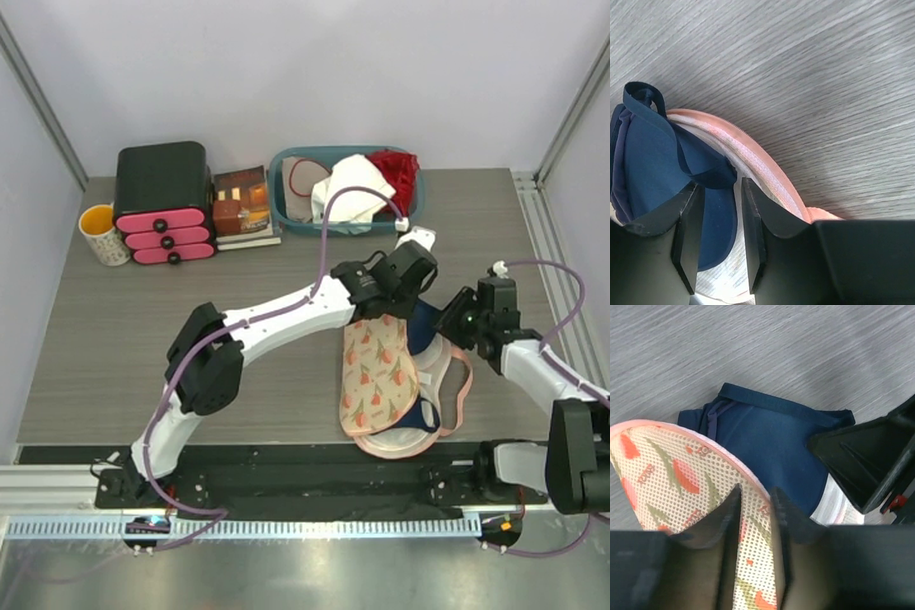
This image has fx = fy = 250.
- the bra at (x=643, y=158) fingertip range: 68 mm
